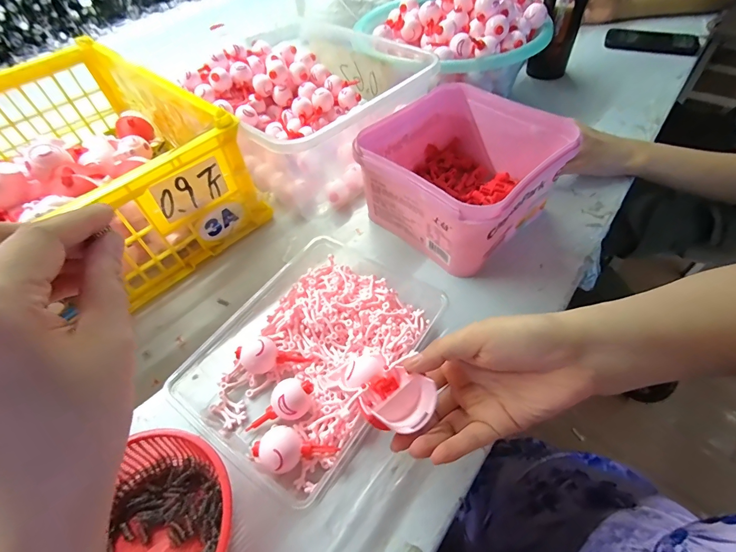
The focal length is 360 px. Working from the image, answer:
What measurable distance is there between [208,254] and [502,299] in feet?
1.182

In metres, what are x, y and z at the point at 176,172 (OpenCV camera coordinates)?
(-0.203, -0.110, 0.386)

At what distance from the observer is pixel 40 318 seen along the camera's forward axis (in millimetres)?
130

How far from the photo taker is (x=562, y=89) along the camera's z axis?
0.655 meters

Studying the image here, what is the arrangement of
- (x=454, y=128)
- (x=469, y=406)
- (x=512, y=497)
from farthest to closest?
1. (x=454, y=128)
2. (x=512, y=497)
3. (x=469, y=406)

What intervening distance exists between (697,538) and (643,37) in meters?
0.882

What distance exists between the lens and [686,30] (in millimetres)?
712

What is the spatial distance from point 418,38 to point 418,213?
386mm

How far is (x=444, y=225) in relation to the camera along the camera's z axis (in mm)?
374

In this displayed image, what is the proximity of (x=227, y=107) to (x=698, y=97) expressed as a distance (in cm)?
193.3

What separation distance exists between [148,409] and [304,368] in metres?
0.152

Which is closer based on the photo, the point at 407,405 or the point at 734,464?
the point at 407,405

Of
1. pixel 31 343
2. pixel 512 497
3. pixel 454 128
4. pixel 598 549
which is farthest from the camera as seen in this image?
pixel 454 128

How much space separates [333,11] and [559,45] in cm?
49.3

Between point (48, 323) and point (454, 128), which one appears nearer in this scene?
point (48, 323)

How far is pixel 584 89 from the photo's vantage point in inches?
24.99

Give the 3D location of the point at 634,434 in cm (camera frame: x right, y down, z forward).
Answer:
(70.9, 42.1, 96.6)

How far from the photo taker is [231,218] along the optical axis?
0.470 m

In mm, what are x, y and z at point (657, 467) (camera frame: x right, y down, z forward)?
(743, 492, 931)

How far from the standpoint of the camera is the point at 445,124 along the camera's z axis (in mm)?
508

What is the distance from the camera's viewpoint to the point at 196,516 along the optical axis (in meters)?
0.283

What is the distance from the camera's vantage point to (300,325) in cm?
37.2

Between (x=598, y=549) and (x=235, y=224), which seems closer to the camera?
(x=598, y=549)
